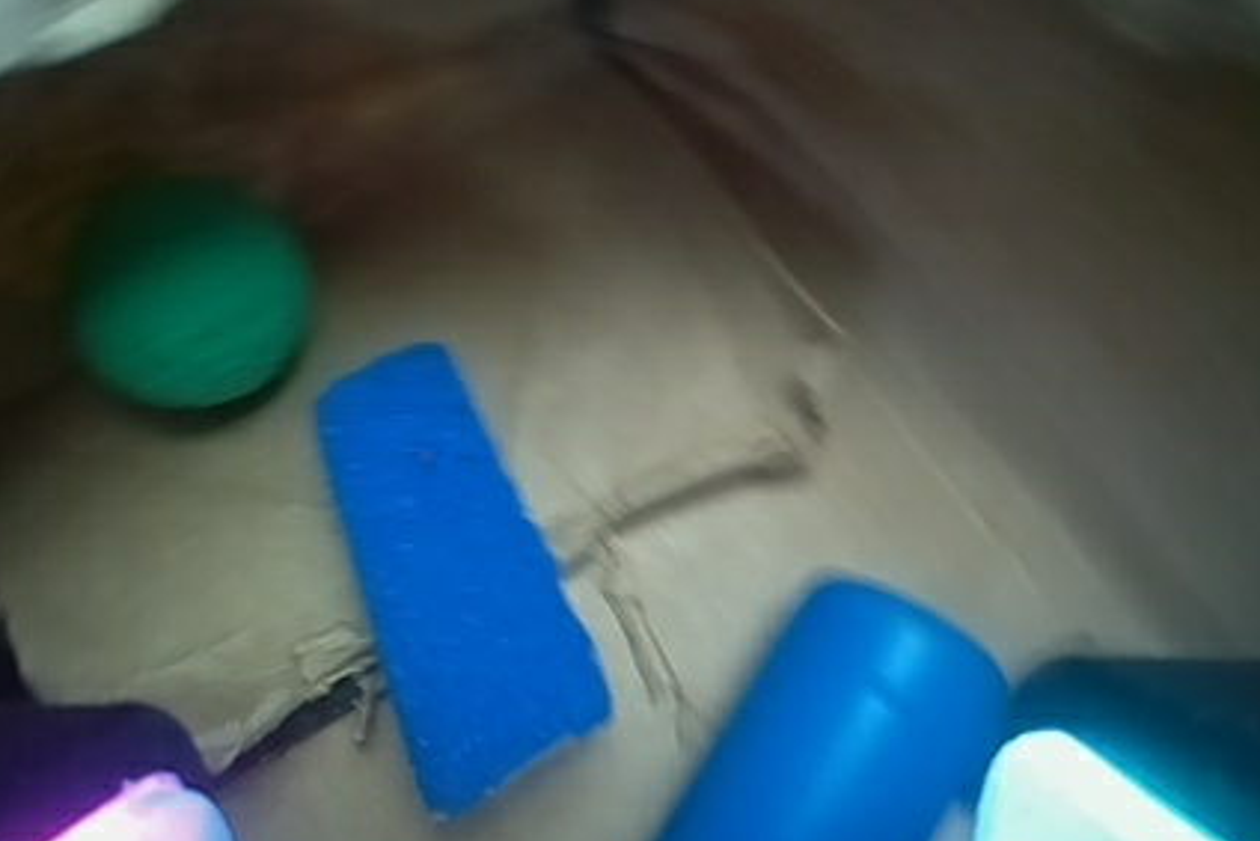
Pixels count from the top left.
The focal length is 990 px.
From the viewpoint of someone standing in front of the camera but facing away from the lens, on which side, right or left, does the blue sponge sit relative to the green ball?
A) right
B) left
A) right
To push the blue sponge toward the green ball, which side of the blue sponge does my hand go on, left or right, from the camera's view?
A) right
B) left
A) right
